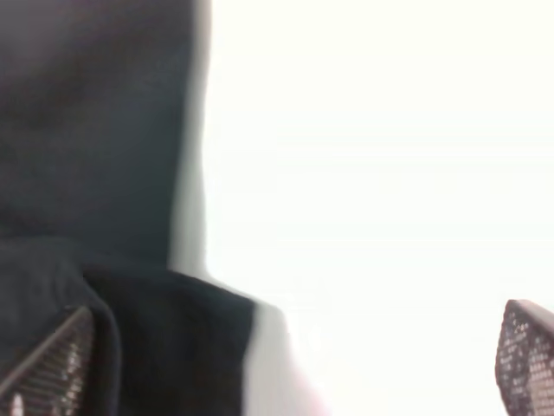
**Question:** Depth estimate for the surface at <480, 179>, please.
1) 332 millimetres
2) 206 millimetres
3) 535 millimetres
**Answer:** 2) 206 millimetres

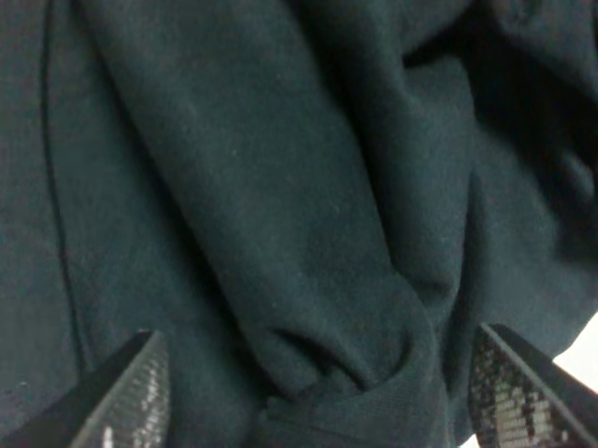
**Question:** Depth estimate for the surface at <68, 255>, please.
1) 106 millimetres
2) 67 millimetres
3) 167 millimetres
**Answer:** 3) 167 millimetres

